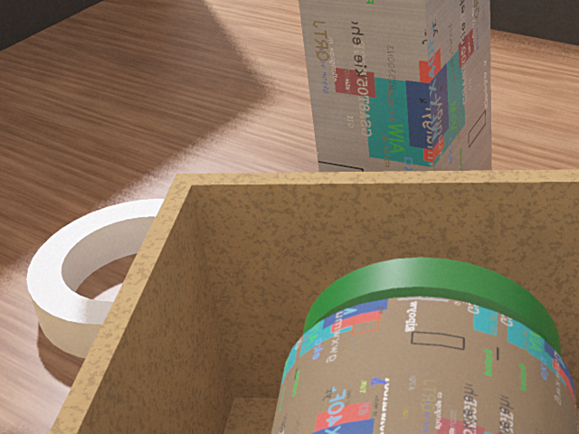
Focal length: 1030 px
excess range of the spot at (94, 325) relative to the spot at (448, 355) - 26 centimeters.
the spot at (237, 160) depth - 67 centimeters.
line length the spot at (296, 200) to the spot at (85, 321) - 15 centimeters.
